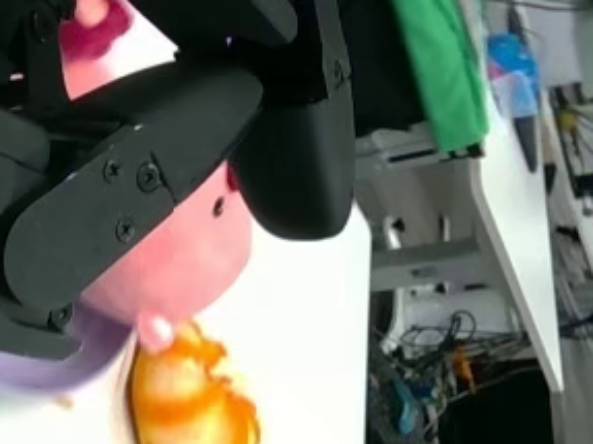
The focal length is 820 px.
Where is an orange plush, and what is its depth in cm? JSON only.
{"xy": [191, 418], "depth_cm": 44.9}
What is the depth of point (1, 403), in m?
0.380
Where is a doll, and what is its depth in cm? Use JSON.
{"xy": [176, 246], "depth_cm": 36.6}
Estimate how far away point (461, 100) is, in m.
1.078
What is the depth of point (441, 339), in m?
2.807
